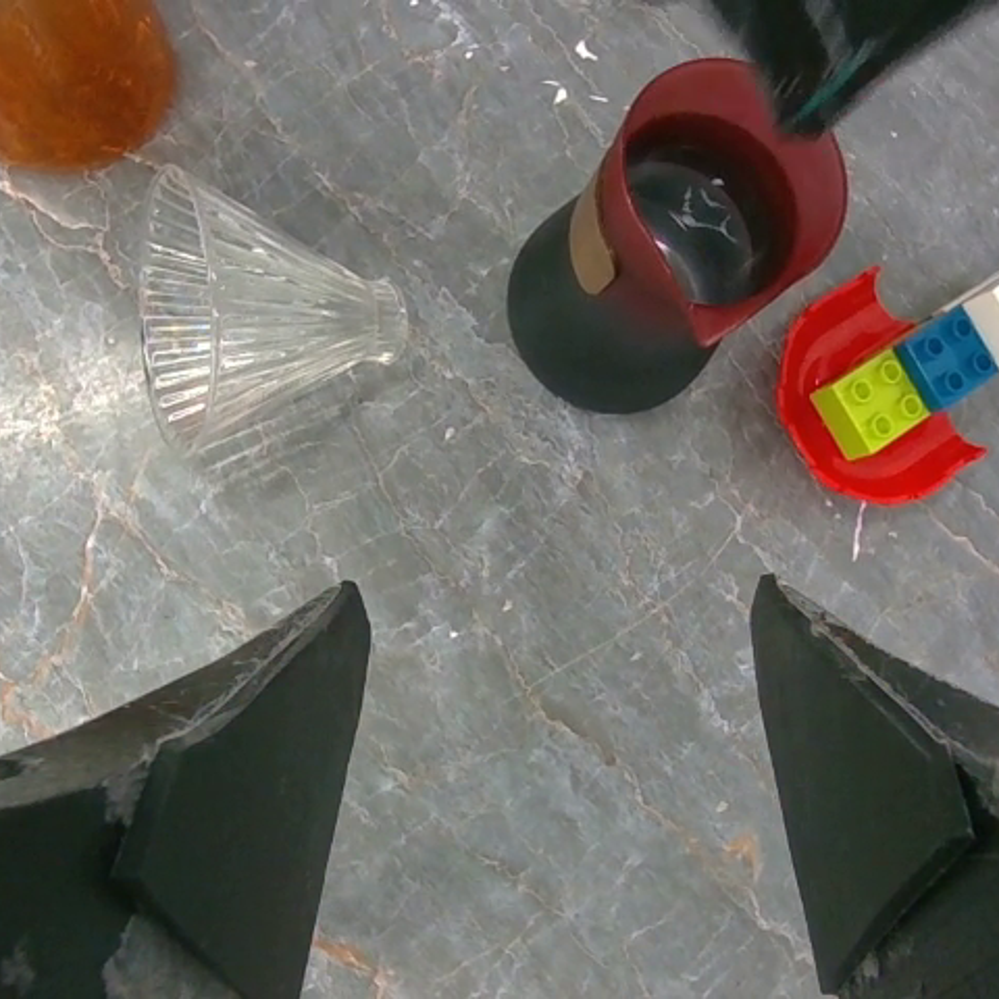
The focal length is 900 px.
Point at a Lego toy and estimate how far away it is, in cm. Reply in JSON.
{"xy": [950, 363], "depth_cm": 35.7}
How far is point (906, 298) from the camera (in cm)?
42.3
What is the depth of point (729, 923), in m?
0.370
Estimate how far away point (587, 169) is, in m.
0.391
